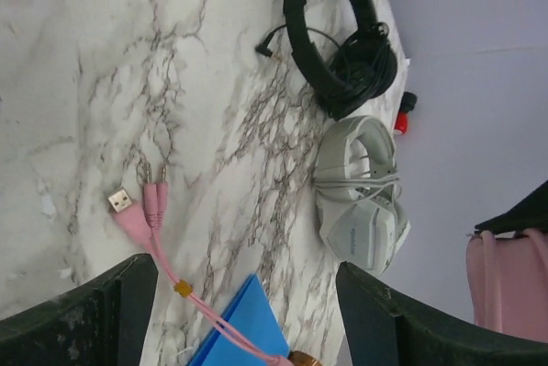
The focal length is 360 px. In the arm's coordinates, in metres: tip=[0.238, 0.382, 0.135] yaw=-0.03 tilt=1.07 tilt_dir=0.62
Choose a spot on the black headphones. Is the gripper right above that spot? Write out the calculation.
Black headphones: pixel (361, 71)
Spot straight below the gripper: (82, 223)
Offset right in the image ≈ 0.299 m
Offset up in the image ≈ 0.101 m
Image right, in the arm's axes = (cos(yaw), sin(yaw)) = (cos(-0.03), sin(-0.03)) = (1.000, -0.030)
Image up, in the arm's axes = (-sin(yaw), cos(yaw)) = (0.030, 1.000)
Move = offset right * image right + offset up * image up = 0.299 * (1.000, -0.030) + 0.101 * (0.030, 1.000) = (0.302, 0.092) m
New position = tip + move = (0.238, 0.382) + (0.302, 0.092) = (0.540, 0.474) m
Distance to move = sqrt(0.302^2 + 0.092^2) = 0.316 m
Lined up (within 0.02 m)? 0.316 >= 0.02, so no
